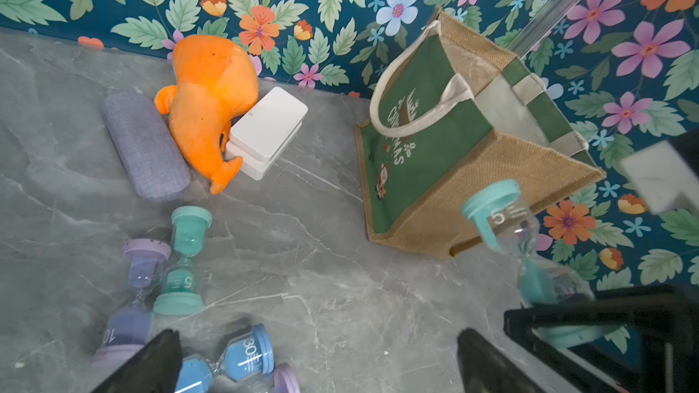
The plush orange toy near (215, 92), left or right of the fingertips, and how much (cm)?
Around 14.5 cm to the left.
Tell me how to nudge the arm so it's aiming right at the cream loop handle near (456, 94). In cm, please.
14.7 cm to the right and 2.8 cm up should do it.
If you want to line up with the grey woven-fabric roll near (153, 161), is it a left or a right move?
Left!
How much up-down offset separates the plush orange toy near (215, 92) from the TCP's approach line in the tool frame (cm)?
Estimate: 1.7 cm up.
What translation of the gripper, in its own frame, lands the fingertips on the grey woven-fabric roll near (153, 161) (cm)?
The fingertips will meet the grey woven-fabric roll near (153, 161) after a gripper-frame move of 19.7 cm to the left, 4.0 cm down and 24.0 cm forward.
